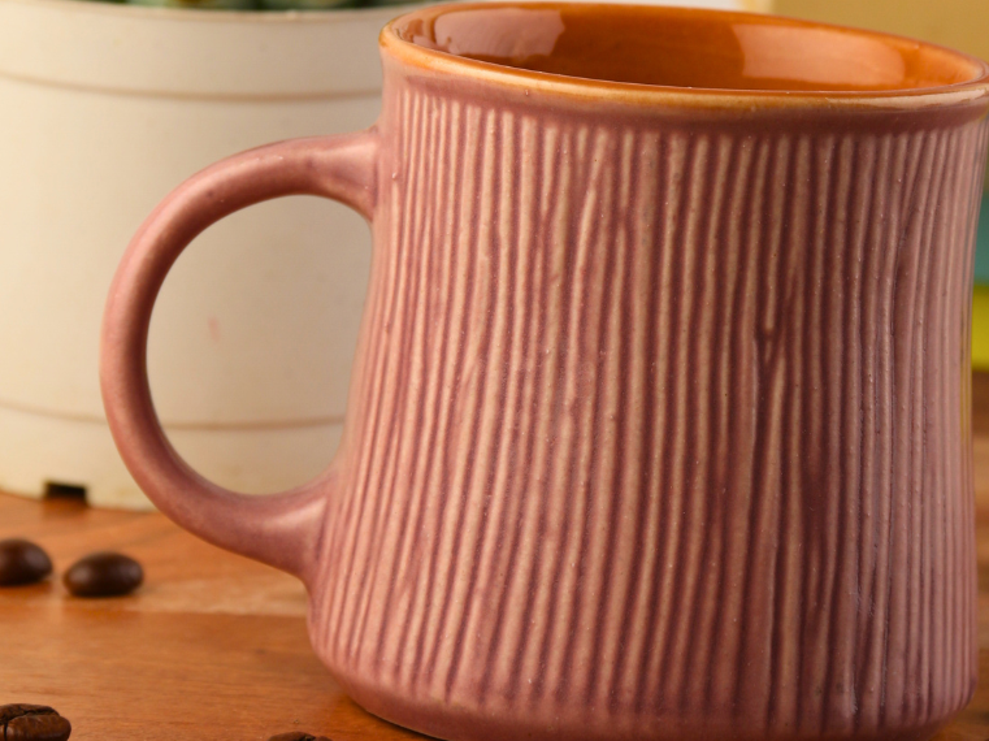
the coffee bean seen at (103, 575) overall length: 1.2 centimeters
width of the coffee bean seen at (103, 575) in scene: 0.7 centimeters
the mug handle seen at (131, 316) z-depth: 37.6 centimeters
